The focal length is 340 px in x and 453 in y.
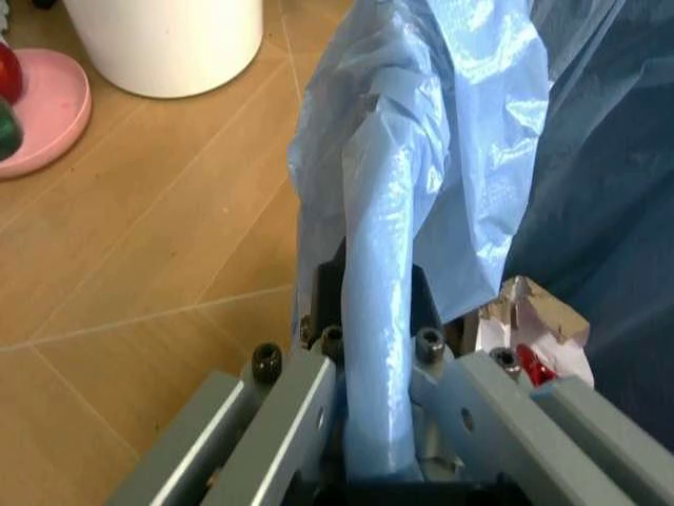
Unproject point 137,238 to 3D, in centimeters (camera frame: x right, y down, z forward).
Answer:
(-28.4, -1.8, 49.2)

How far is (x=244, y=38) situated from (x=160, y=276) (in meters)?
0.365

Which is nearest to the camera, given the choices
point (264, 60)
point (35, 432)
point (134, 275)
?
point (35, 432)

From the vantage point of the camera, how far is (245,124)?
1.990 ft

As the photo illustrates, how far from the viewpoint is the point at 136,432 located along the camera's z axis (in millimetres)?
390

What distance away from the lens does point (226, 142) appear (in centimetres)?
58.4

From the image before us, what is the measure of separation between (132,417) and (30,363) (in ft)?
0.458

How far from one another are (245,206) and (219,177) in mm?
63

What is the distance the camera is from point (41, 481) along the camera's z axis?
36.3 centimetres

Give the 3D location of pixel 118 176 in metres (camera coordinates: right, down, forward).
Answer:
(-0.338, -0.093, 0.532)

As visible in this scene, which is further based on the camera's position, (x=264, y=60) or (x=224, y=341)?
(x=264, y=60)

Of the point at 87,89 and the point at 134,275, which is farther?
the point at 87,89

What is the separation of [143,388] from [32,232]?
0.254m

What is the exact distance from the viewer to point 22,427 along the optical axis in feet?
1.252

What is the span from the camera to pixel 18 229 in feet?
1.567

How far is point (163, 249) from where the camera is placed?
489 millimetres

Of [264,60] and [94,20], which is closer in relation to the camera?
[94,20]

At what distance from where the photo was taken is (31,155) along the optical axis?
500mm

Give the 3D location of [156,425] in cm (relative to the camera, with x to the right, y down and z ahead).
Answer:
(-20.7, 14.9, 39.6)

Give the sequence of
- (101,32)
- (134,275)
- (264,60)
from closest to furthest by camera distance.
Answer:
(134,275) → (101,32) → (264,60)

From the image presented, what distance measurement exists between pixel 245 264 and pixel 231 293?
0.131ft

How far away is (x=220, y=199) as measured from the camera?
0.535 meters

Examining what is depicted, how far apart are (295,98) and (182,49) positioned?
201 mm
